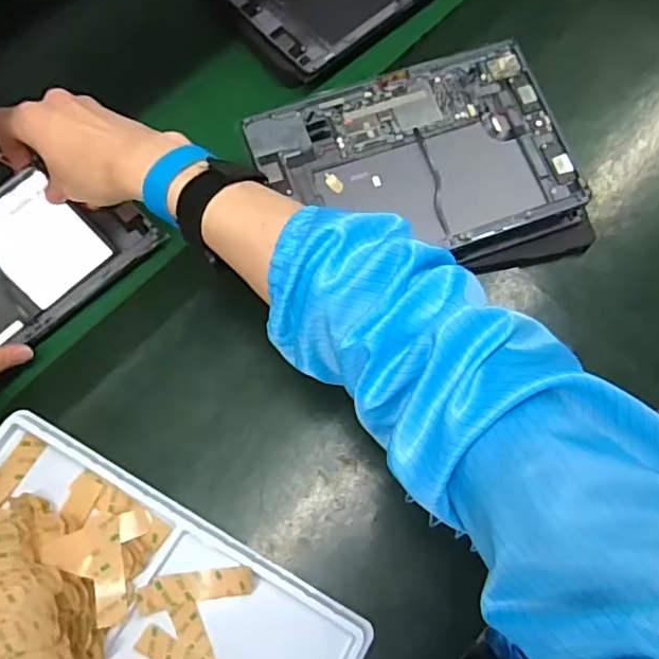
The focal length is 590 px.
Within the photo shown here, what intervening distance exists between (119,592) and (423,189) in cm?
39.1

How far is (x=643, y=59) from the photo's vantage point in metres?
0.592

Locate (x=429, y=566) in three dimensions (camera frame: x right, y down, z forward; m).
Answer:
(0.082, 0.189, 0.453)

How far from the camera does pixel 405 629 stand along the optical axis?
1.432 feet

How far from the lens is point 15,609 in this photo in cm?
41.5

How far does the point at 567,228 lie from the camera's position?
0.517 metres

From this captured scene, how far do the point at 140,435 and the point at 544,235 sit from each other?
384mm

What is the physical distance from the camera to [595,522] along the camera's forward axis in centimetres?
23.7

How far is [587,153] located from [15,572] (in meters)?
0.590

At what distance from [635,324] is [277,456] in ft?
1.093

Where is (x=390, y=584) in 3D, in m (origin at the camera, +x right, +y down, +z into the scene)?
(0.049, 0.199, 0.445)

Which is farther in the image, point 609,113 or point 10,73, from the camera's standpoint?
point 10,73

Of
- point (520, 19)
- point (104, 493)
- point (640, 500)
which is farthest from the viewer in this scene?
point (520, 19)

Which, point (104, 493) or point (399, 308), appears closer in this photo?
point (399, 308)

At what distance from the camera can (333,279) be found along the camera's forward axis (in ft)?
1.080

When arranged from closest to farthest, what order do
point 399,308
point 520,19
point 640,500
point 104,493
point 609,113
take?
point 640,500 < point 399,308 < point 104,493 < point 609,113 < point 520,19

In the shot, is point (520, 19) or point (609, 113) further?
point (520, 19)

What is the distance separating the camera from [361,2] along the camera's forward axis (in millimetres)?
593

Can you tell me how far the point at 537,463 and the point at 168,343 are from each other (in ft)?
1.124

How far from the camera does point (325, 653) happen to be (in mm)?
415

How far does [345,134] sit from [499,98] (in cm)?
14.3

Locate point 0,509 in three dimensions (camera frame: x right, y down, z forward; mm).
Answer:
(-243, 136, 448)

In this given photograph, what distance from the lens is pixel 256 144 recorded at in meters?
0.500
